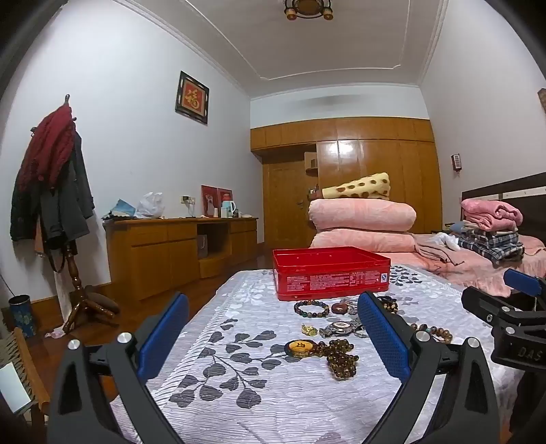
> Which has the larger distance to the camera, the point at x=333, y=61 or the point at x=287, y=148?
point at x=287, y=148
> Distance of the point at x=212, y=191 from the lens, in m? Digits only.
2.87
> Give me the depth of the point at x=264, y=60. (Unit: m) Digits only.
2.63
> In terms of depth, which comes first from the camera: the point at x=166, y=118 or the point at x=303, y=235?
point at x=166, y=118
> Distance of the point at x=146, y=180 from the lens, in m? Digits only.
1.82
